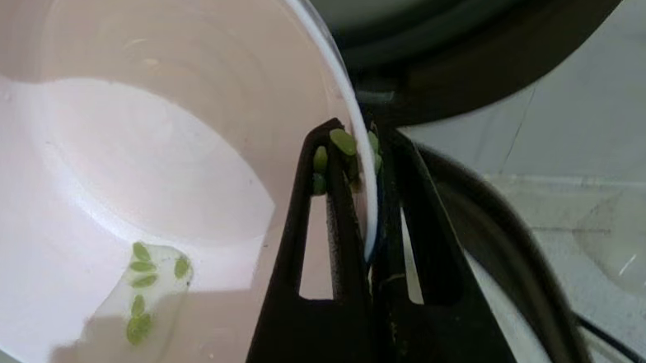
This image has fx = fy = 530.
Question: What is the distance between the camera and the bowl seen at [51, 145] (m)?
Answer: About 0.194 meters

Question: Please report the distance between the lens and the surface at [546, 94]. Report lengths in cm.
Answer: About 41.4 centimeters

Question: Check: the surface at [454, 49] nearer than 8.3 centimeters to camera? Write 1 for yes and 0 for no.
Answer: 0

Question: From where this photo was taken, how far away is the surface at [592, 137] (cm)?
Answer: About 44.0 centimeters

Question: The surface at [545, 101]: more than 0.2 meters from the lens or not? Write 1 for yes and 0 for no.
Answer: 1

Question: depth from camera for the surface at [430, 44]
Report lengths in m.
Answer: About 0.204 meters

